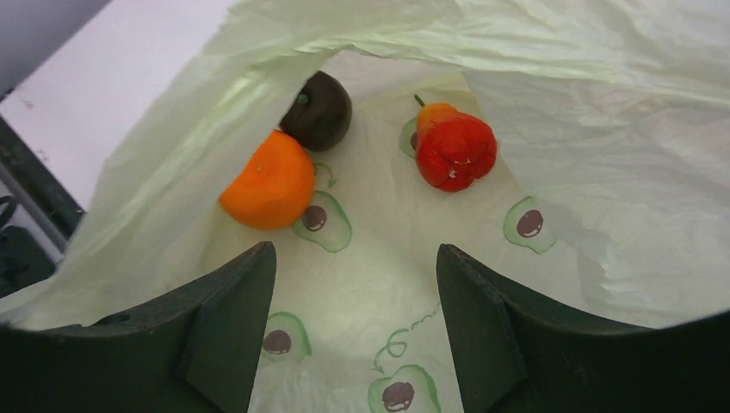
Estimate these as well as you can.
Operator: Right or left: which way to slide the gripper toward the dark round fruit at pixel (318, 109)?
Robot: left
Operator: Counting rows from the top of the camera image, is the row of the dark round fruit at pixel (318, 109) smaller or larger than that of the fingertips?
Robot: smaller
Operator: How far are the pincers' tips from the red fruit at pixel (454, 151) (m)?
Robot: 0.156
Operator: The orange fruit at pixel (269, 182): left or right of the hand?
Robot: left
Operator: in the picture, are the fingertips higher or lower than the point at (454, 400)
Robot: higher
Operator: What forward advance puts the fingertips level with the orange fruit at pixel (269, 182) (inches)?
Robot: 4.1
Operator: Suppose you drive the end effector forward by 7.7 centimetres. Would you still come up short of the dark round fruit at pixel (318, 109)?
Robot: yes
